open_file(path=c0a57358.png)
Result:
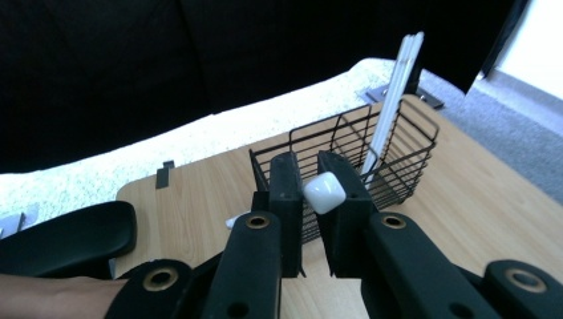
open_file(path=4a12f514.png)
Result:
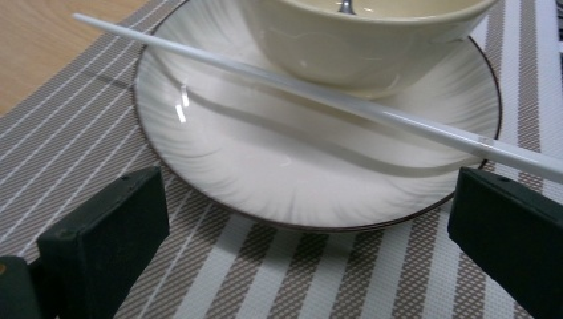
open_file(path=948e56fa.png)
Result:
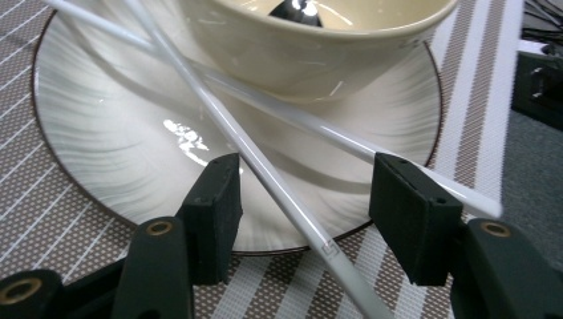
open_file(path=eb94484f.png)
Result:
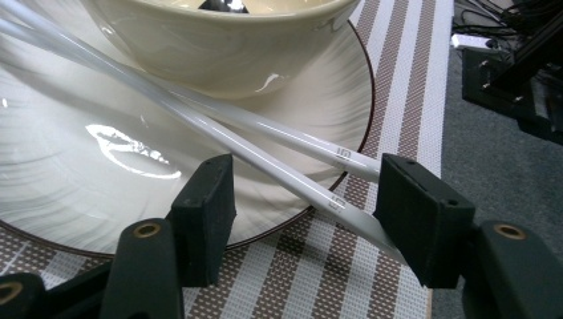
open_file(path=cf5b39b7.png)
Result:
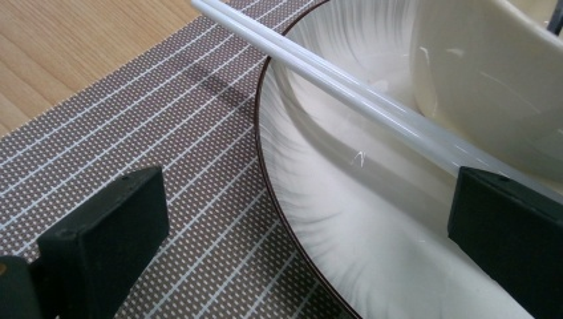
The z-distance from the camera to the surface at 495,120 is 84 mm.
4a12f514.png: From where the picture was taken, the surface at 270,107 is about 165 mm away.
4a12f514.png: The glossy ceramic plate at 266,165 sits 144 mm from the camera.
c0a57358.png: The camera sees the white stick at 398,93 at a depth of 360 mm.
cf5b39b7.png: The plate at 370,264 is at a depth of 99 mm.
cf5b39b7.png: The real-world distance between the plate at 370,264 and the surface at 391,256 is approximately 10 mm.
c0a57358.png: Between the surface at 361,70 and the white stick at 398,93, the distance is 1613 mm.
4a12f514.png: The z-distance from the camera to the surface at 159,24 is 160 mm.
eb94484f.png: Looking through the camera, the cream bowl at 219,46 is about 88 mm away.
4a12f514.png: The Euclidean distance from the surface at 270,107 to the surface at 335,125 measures 38 mm.
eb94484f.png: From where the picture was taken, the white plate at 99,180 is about 119 mm away.
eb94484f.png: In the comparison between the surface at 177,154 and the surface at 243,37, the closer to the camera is the surface at 243,37.
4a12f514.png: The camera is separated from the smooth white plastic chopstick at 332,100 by 131 mm.
